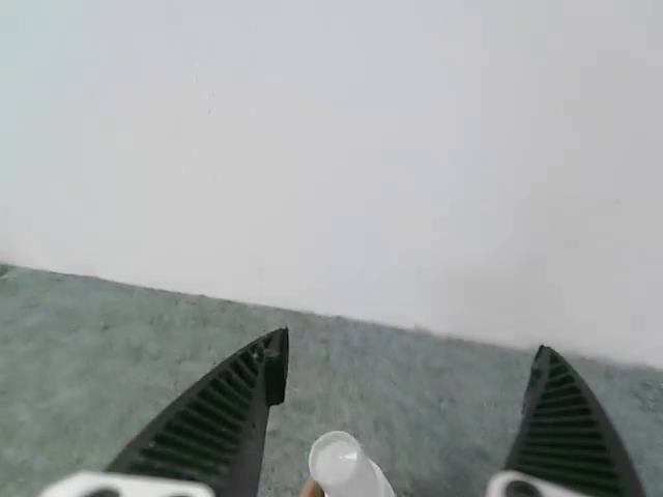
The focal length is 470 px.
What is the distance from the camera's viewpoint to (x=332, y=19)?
28.6cm

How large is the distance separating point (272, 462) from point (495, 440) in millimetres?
166

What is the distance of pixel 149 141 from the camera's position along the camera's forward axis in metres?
0.38

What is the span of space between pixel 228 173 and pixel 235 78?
0.08m

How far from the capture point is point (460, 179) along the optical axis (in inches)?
13.36

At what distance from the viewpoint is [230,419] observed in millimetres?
94

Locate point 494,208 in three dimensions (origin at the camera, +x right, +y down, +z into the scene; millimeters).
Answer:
(115, -30, 349)

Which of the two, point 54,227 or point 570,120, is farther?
point 54,227

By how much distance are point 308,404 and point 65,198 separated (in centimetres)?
30.4

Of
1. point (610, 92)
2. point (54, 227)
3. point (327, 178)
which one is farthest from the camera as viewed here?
point (54, 227)

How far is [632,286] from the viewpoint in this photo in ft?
1.21

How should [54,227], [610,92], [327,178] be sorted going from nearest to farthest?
[610,92] < [327,178] < [54,227]

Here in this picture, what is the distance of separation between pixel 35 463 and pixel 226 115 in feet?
0.97

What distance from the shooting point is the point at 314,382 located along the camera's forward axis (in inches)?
15.73

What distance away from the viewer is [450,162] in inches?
13.08

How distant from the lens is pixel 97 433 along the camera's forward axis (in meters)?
0.37

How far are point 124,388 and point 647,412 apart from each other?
0.43 meters

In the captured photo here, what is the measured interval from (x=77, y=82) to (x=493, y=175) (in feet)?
1.06

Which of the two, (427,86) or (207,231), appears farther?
(207,231)

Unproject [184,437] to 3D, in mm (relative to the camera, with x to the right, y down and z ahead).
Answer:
(-29, 35, 88)

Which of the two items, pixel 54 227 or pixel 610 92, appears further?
pixel 54 227

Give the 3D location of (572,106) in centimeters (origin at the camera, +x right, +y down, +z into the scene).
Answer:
(14.1, -8.8, 28.6)

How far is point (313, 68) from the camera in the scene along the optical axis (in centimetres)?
31.1
